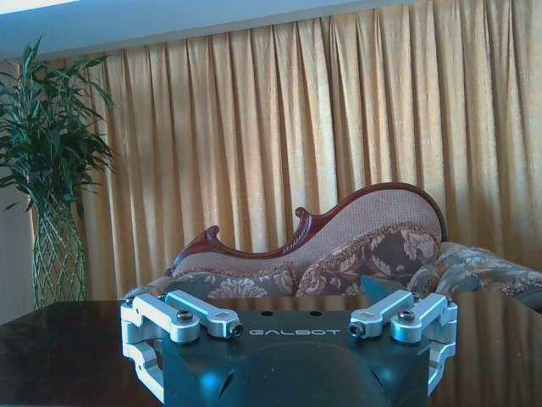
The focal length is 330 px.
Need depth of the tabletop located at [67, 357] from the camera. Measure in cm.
59.5 centimeters
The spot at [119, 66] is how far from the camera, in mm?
2714 millimeters
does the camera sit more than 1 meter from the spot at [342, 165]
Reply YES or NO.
YES
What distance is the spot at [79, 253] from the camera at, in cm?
216.4 centimeters
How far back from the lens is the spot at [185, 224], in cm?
271.1 centimeters
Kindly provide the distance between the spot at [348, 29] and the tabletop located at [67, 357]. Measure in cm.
262.5 centimeters
